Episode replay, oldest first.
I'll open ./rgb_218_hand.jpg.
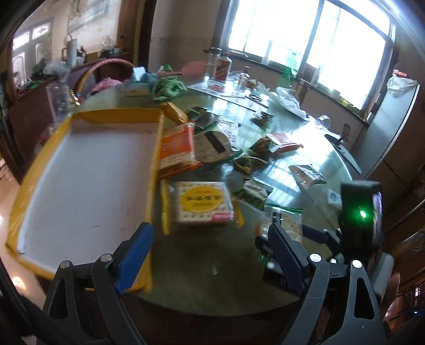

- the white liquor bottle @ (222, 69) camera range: 70.7 cm
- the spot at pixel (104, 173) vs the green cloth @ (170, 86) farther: the green cloth @ (170, 86)
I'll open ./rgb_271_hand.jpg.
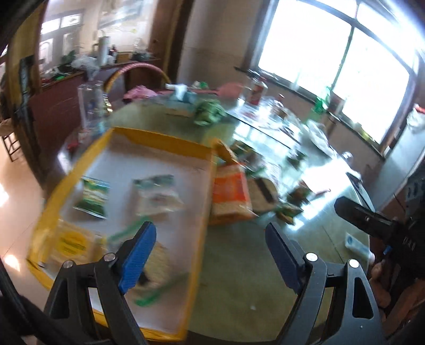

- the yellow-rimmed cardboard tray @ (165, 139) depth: 30.8 cm
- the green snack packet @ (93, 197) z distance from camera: 20.0 cm
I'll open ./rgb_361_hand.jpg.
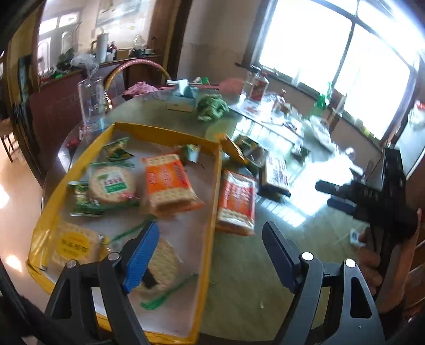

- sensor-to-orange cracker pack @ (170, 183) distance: 21.7 cm
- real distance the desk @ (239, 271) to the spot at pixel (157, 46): 186.9 cm
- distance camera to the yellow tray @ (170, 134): 29.7 cm
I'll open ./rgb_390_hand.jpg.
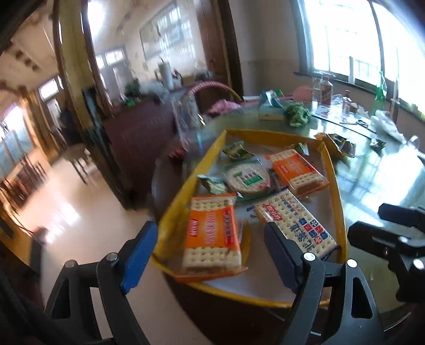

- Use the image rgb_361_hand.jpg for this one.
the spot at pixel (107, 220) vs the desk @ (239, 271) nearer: the spot at pixel (107, 220)
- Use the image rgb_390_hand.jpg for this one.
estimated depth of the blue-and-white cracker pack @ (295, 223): 16.7 cm
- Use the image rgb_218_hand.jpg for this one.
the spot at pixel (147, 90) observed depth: 40.2 cm
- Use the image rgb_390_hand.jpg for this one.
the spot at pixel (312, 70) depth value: 118.5 cm
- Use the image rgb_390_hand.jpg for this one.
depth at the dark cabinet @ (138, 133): 114.0 cm
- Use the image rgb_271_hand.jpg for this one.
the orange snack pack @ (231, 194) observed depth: 26.2 cm
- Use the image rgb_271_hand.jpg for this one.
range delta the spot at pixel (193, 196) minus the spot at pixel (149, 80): -103.3 cm
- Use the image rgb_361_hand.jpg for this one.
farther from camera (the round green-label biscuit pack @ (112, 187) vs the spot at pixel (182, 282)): the round green-label biscuit pack @ (112, 187)
